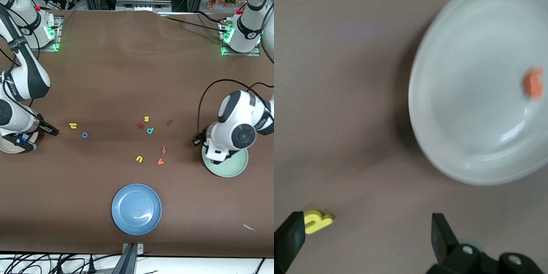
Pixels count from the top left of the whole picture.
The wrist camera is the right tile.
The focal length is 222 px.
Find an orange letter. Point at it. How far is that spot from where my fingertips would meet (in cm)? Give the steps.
Where the fingertips would meet: pixel (369, 218), depth ≈ 16.4 cm
Orange letter: pixel (532, 82), depth ≈ 22.7 cm
Ahead = object depth - fingertip depth = 22.7 - 16.4 = 6.3 cm
Right of the fingertips ≈ 16.5 cm
Down from the fingertips ≈ -11.7 cm
Distance = √(ahead² + right² + down²) = √(6.3² + 16.5² + (-11.7)²) = 21.2 cm
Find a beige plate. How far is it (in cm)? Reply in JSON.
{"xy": [457, 143], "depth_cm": 24.4}
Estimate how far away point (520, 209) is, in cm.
29.6
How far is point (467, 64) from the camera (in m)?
0.218
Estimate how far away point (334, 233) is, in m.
0.265
